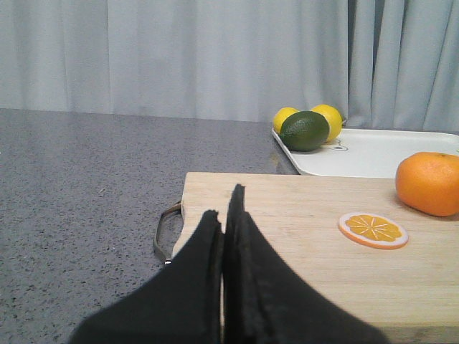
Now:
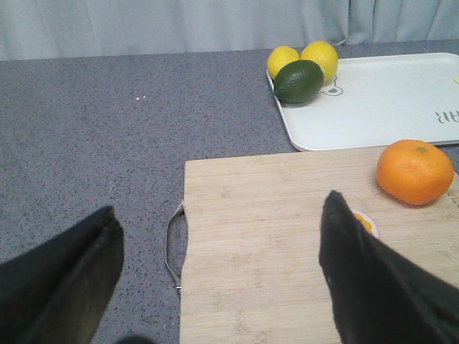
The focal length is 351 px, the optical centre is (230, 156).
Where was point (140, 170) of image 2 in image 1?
[136, 181]
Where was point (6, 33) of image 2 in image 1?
[27, 82]
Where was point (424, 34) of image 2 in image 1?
[419, 122]
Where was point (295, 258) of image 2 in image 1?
[312, 246]
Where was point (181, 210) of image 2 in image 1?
[178, 208]
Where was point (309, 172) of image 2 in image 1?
[321, 188]
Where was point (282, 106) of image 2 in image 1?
[288, 149]
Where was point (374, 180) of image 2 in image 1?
[394, 198]
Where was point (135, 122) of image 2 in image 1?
[137, 151]
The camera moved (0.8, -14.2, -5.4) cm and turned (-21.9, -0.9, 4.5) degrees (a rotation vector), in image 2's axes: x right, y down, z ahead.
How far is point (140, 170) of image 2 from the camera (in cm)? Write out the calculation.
In image 1: (136, 181)
Lens distortion: small
Corrected for the turn = (136, 181) rotated by (21.9, 0.9, -4.5) degrees = (135, 51)
Disparity in y = 51 - 170 = -119 px
Pixels from centre = 51 - 156 = -105 px
Depth = (focal length × move down - pixels from centre × move ahead) / disparity = (351 × (-14.2) - (-105) × (-5.4)) / (-119) = (-4984.2 - 567) / (-119) = -5551.2 / (-119) = 46.6 cm
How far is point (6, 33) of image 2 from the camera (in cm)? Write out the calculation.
In image 1: (27, 82)
Lens distortion: small
Corrected for the turn = (27, 82) rotated by (21.9, 0.9, -4.5) degrees = (-10, -57)
Disparity in y = -57 - 33 = -90 px
Pixels from centre = -57 - 156 = -213 px
Depth = (focal length × move down - pixels from centre × move ahead) / disparity = (351 × (-14.2) - (-213) × (-5.4)) / (-90) = (-4984.2 - 1150.2) / (-90) = -6134.4 / (-90) = 68.2 cm
